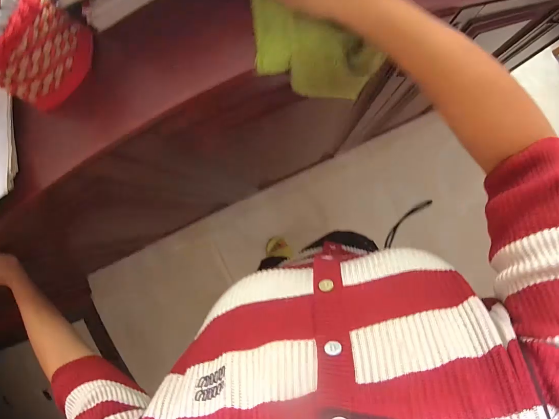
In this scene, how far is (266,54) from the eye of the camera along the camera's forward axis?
0.27 m

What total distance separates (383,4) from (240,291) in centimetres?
28.6

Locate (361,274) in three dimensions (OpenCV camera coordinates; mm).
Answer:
(73, 59, 275)

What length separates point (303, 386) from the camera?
195 millimetres

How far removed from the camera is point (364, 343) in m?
0.21

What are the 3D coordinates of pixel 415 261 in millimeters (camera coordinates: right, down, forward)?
(123, 49, 266)

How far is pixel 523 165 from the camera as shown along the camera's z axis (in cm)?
18.2

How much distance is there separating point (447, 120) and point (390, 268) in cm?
14.0

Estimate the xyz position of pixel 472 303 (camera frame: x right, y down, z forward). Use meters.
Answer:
(0.142, 0.074, 0.196)

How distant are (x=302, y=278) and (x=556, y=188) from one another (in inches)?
9.06

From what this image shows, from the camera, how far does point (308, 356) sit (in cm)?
21.7

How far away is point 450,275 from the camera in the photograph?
244mm

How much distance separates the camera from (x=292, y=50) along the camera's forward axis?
0.880 ft

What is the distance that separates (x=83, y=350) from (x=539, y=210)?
613 mm

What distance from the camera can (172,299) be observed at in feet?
4.50

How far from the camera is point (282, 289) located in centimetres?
28.1

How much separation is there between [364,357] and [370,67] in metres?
0.30
